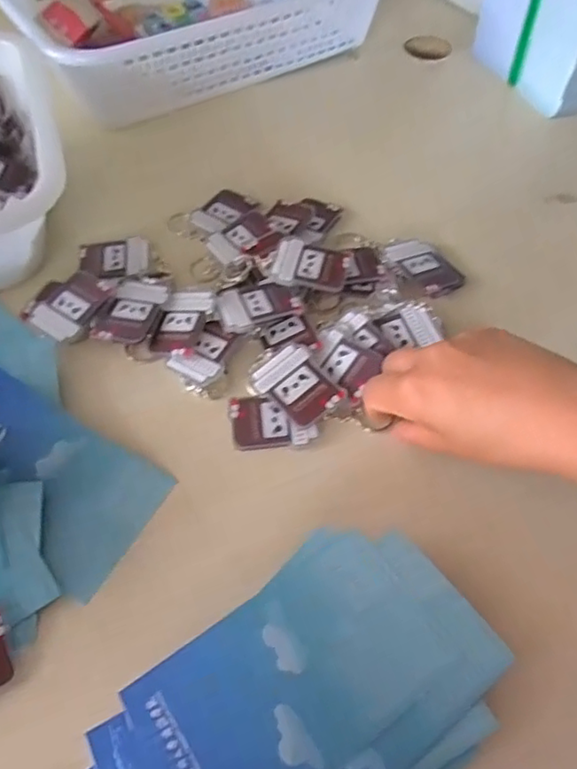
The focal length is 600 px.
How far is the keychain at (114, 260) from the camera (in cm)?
43.7
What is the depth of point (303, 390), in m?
0.37
